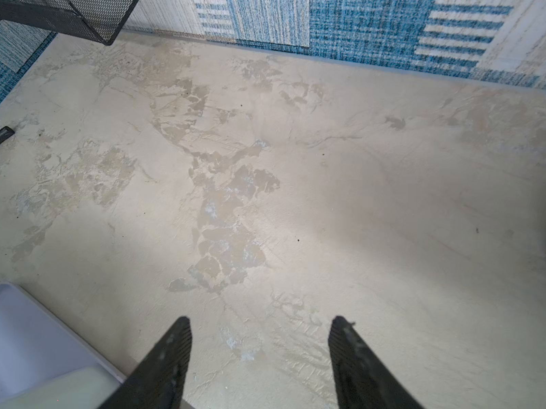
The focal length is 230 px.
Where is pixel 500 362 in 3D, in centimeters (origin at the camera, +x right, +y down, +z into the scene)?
(17.9, 11.7, 19.3)

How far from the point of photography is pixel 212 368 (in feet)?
0.739

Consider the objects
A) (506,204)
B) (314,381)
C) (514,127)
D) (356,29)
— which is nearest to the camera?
(314,381)

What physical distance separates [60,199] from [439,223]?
494 millimetres

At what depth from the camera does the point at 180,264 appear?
0.870 feet

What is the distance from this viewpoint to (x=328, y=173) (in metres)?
0.270

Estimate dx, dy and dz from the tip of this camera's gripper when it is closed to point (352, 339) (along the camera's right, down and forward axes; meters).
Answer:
(0.033, -0.006, -0.014)

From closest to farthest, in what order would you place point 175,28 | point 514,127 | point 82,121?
point 514,127, point 82,121, point 175,28

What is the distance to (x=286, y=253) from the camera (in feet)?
0.815

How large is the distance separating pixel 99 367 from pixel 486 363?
0.356m

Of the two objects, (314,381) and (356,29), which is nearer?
(314,381)

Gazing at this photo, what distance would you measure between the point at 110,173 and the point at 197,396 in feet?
0.970

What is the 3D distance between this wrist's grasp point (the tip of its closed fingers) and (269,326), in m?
0.148

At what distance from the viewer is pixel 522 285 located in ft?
0.679

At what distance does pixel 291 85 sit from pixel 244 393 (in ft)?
1.118

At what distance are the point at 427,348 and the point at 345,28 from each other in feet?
1.152

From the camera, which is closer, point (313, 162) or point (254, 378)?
point (254, 378)

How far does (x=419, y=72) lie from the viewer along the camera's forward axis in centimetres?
30.3

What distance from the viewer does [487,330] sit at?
201 mm

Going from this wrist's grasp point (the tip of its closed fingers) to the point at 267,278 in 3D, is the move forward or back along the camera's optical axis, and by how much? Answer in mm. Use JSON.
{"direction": "forward", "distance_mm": 149}

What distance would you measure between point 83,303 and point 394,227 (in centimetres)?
36.7

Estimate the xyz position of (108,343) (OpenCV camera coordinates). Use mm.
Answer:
(-185, 146, 250)

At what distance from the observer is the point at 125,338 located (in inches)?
9.78

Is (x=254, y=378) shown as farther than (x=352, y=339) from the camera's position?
Yes

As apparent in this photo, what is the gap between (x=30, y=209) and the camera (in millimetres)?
337

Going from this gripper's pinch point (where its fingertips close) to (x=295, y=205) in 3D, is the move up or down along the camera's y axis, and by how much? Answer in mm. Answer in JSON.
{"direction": "up", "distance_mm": 48}

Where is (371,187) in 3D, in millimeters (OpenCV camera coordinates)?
(106, -17, 256)
